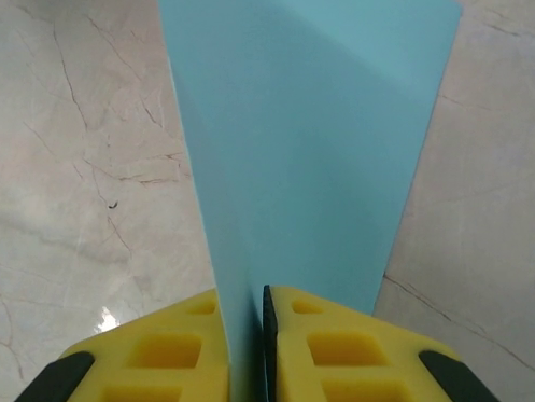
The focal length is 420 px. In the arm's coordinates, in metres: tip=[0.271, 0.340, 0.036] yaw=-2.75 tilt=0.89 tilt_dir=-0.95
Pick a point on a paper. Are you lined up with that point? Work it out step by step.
Paper: at (309, 60)
Spot straight below the gripper: (254, 307)
Error right in the image ≈ 0.013 m
Error up in the image ≈ 0.077 m
Image right, in the arm's axes = (cos(yaw), sin(yaw)) = (cos(-2.75), sin(-2.75)) = (-0.924, -0.382)
Image up, in the arm's axes = (-sin(yaw), cos(yaw)) = (0.382, -0.924)
Move = error right × image right + error up × image up = 0.013 × (-0.924, -0.382) + 0.077 × (0.382, -0.924) = (0.017, -0.076) m
New position = tip + move = (0.271, 0.340) + (0.017, -0.076) = (0.288, 0.264) m
Distance to move = √(0.017² + (-0.076)²) = 0.078 m
Lined up (within 0.02 m)? 0.078 ≥ 0.02, so no
